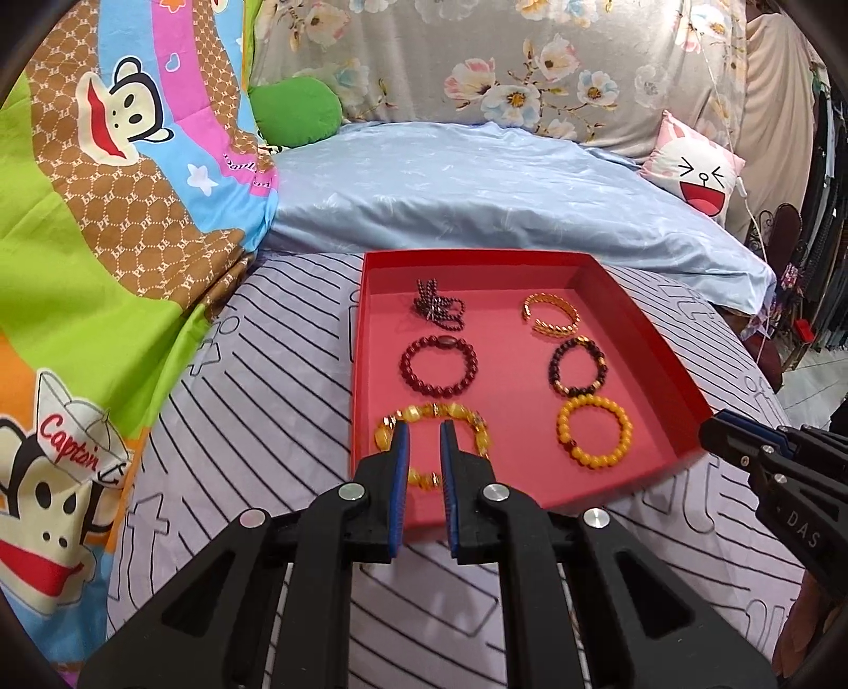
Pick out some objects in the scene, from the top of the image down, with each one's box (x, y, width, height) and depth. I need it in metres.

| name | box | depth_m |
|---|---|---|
| green cushion | [249, 76, 93, 72] | 0.744 |
| light blue blanket | [265, 122, 510, 192] | 0.483 |
| red tray | [350, 250, 361, 289] | 0.242 |
| dark bead string | [413, 279, 52, 53] | 0.298 |
| gold bracelet | [522, 293, 58, 45] | 0.286 |
| dark red bead bracelet | [400, 335, 78, 63] | 0.270 |
| dark bead string | [549, 336, 59, 62] | 0.266 |
| gold bracelet | [557, 395, 76, 74] | 0.208 |
| gold bracelet | [374, 402, 116, 88] | 0.204 |

